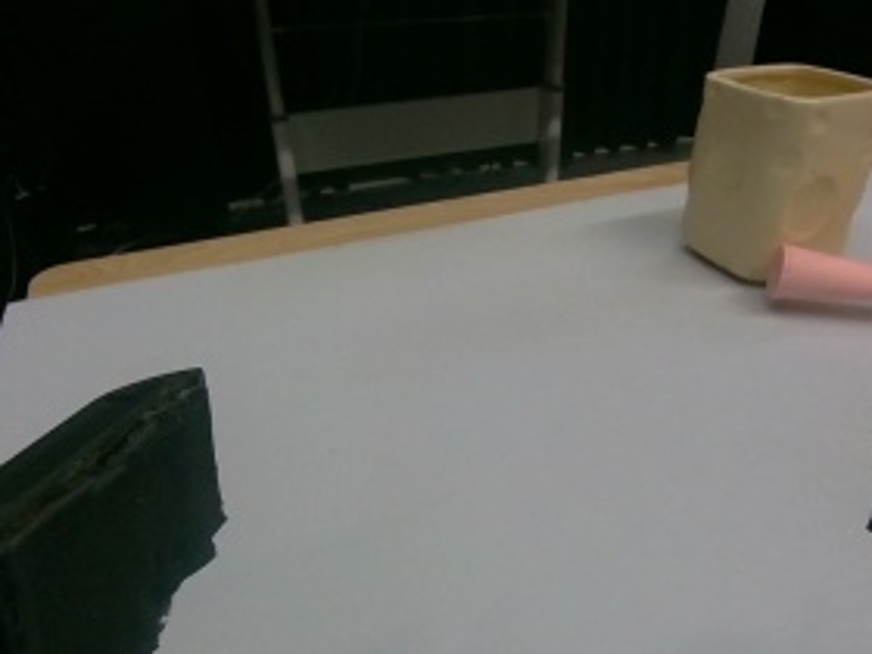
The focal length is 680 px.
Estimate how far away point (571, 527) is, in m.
0.256
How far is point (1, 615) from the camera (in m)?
0.057
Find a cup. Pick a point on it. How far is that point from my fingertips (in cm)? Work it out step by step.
Where the fingertips would meet: pixel (540, 419), depth ≈ 11.4 cm
Cup: pixel (792, 116), depth ≈ 35.5 cm
Ahead = object depth − fingertip depth = 35.5 − 11.4 = 24.1 cm
Right of the fingertips ≈ 15.4 cm
Down from the fingertips ≈ -14.4 cm
Total distance = √(ahead² + right² + down²) = √(24.1² + 15.4² + (-14.4)²) = 32.0 cm
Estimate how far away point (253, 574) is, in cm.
23.8
